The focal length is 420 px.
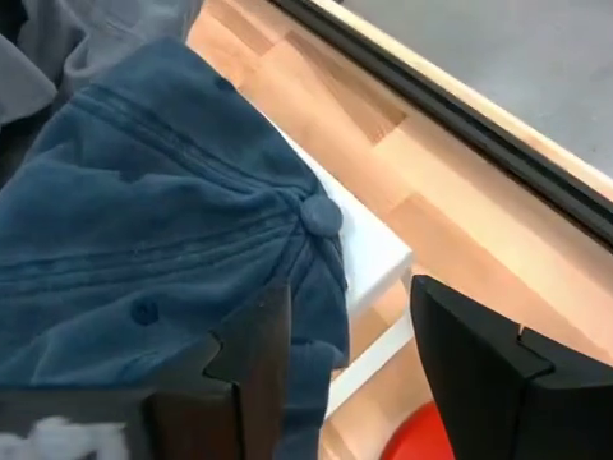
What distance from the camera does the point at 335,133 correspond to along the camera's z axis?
0.370m

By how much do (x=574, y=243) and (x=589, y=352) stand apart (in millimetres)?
71

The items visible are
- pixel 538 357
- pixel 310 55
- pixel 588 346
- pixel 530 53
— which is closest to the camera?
pixel 538 357

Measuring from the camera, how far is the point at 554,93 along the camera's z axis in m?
0.958

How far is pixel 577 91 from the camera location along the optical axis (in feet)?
3.098

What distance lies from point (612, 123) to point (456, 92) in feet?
2.609

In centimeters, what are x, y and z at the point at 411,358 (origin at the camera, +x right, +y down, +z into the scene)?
(7.3, 8.8, 28.4)

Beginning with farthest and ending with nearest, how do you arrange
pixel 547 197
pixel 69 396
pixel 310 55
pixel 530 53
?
pixel 530 53 > pixel 310 55 > pixel 547 197 > pixel 69 396

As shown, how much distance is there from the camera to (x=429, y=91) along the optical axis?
34.6 cm

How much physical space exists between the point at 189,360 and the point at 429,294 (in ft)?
0.181

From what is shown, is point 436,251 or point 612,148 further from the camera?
point 612,148

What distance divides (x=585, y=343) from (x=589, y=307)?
23 mm

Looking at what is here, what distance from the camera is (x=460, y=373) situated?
0.262 ft

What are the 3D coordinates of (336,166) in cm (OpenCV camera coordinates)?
(2.6, -5.5, 35.8)

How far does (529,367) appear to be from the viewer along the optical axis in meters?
0.062

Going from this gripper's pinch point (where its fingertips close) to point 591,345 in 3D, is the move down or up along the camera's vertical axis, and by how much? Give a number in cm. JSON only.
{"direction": "down", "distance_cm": 5.4}

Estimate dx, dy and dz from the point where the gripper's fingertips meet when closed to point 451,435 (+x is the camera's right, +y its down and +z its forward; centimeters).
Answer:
(1.6, 2.5, -2.4)

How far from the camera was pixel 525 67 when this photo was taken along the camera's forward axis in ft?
3.300

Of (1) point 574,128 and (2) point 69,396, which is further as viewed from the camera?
(1) point 574,128

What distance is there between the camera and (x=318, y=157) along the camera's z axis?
0.367 m

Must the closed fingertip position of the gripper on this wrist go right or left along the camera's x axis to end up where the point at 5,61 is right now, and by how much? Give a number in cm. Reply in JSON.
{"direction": "left", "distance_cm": 14.6}

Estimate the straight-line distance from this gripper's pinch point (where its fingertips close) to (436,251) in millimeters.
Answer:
211

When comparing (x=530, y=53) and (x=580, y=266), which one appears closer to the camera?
(x=580, y=266)

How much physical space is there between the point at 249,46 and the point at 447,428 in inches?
17.26

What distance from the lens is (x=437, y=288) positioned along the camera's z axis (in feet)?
0.317

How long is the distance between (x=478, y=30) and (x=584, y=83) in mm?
305

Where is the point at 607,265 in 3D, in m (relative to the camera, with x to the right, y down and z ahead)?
(0.198, 0.023, 0.264)
